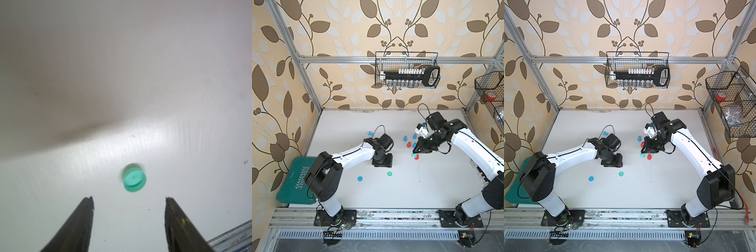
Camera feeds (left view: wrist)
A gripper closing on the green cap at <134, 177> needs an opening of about 25 millimetres.
